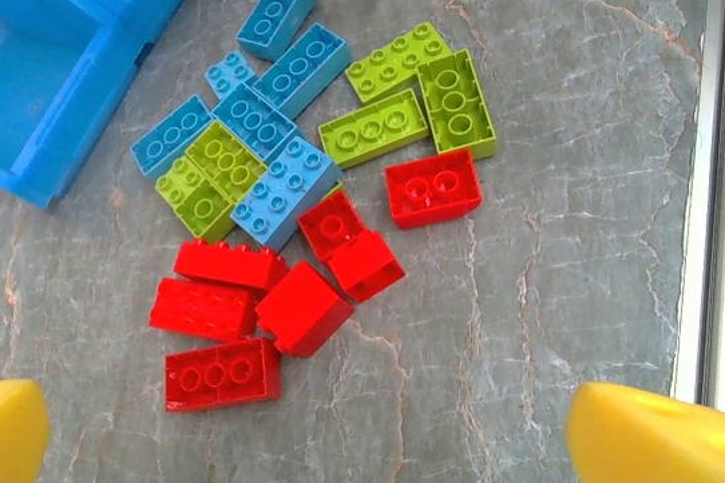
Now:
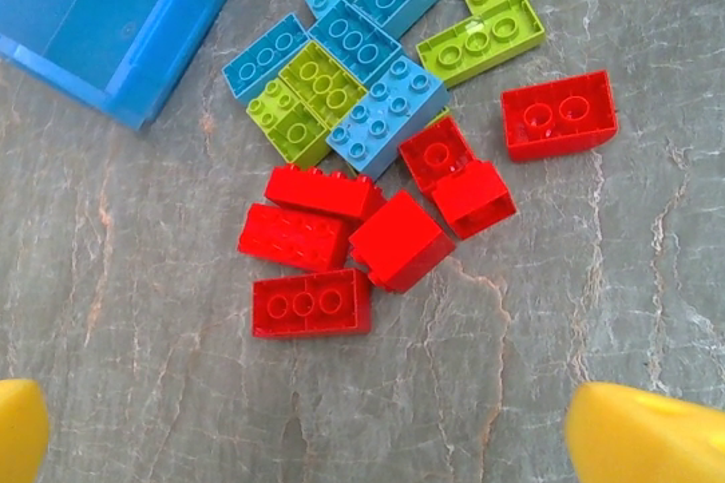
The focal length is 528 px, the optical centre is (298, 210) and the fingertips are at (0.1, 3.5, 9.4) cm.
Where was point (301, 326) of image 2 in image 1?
[213, 398]
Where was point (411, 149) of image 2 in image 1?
[309, 221]
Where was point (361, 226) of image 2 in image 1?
[266, 296]
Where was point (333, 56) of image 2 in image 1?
[235, 135]
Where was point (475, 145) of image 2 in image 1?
[366, 215]
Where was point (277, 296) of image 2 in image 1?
[189, 369]
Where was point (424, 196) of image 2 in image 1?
[323, 264]
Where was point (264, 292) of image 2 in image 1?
[176, 366]
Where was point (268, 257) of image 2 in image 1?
[179, 330]
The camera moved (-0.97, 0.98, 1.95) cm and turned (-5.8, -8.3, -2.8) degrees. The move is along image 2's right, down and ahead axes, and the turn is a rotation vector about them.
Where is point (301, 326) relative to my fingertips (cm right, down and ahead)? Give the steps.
Match in image 1: (213, 398)
Lens distortion: small
With the camera's turn undone = (213, 398) rotated by (5.8, 8.3, 2.8) degrees = (284, 335)
Shift in x = 284 − 301 = -17 px
Pixels from centre = 284 − 298 = -14 px
Depth = (focal length × move right − pixels from centre × move ahead) / shift = (528 × (-0.97) − (-14) × 1.95) / (-17) = (-512.16 − (-27.3)) / (-17) = -484.86 / (-17) = 28.5 cm
Right of the camera = (x − centre x) × depth / focal length = (301 − 298) × 28.5 / 528 = 0.2 cm
Down from the camera = (y − centre y) × depth / focal length = (326 − 210) × 28.5 / 528 = 6.3 cm
From the fingertips = (right, down, depth) − fingertips = (0.2, 6.3, 28.5) − (0.1, 3.5, 9.4) = (0.1, 2.8, 19.1) cm
Would closing now pinch that exact spot? no
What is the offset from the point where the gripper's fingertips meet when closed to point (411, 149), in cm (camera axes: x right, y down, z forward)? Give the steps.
Match in image 1: (309, 221)
Lens distortion: small
With the camera's turn undone = (309, 221) rotated by (5.8, 8.3, 2.8) degrees = (387, 170)
Shift in x = 387 − 411 = -24 px
Pixels from centre = 387 − 298 = 89 px
Depth = (focal length × move right − pixels from centre × move ahead) / shift = (528 × (-0.97) − 89 × 1.95) / (-24) = (-512.16 − 173.55) / (-24) = -685.71 / (-24) = 28.6 cm
Right of the camera = (x − centre x) × depth / focal length = (411 − 298) × 28.6 / 528 = 6.1 cm
Down from the camera = (y − centre y) × depth / focal length = (149 − 210) × 28.6 / 528 = -3.3 cm
From the fingertips = (right, down, depth) − fingertips = (6.1, -3.3, 28.6) − (0.1, 3.5, 9.4) = (6.0, -6.8, 19.2) cm
Would closing now pinch that exact spot? no
